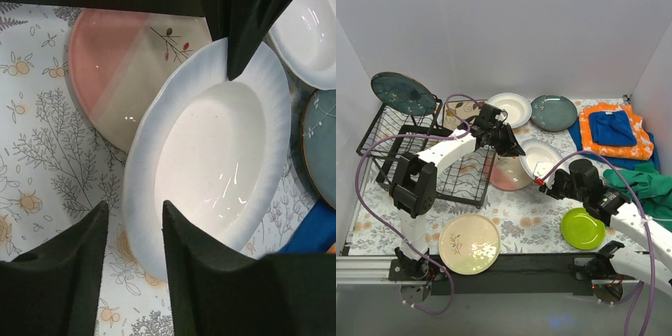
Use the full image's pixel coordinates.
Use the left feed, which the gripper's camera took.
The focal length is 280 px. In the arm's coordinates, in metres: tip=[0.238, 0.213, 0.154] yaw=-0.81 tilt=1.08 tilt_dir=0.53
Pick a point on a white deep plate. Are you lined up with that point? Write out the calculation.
White deep plate: pixel (214, 150)
Where the gripper would land if it went straight down: (124, 207)
Offset right in the picture ≈ 0.099 m
Offset up in the picture ≈ 0.052 m
Picture right, in the arm's axes = (cos(yaw), sin(yaw)) = (cos(-0.81), sin(-0.81)) = (0.689, -0.724)
Picture up, in the arm's axes = (-sin(yaw), cos(yaw)) = (0.724, 0.689)
Move = offset right × picture right + offset up × picture up = 0.099 × (0.689, -0.724) + 0.052 × (0.724, 0.689) = (0.106, -0.036) m
New position = tip + move = (0.238, 0.213) + (0.106, -0.036) = (0.344, 0.177) m
Distance to move = √(0.106² + (-0.036)²) = 0.112 m
Lined up (within 0.02 m)? 0.112 ≥ 0.02, so no
